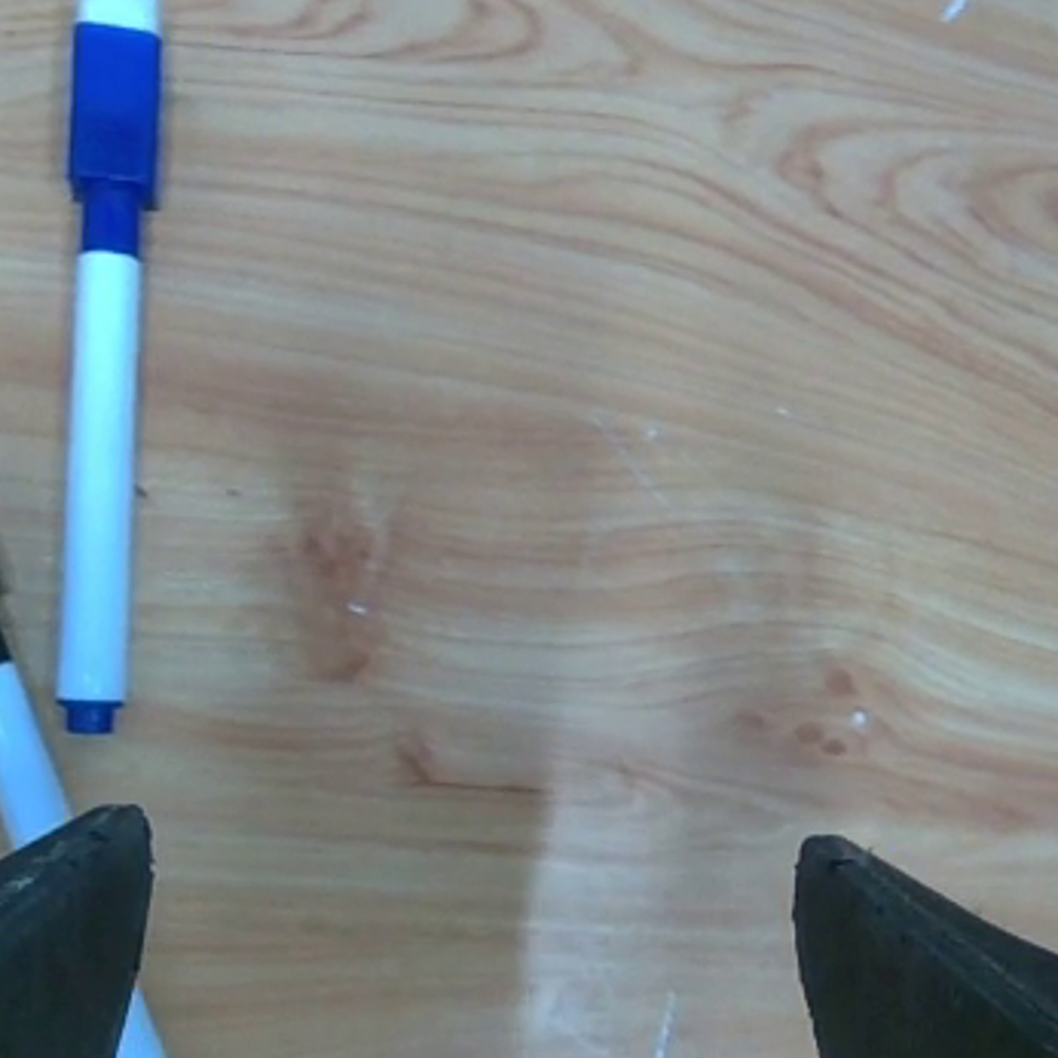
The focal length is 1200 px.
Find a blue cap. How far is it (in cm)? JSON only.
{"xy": [120, 59], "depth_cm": 17.4}
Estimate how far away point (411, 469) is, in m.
0.196
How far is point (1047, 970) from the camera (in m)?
0.098
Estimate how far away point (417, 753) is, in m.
0.196
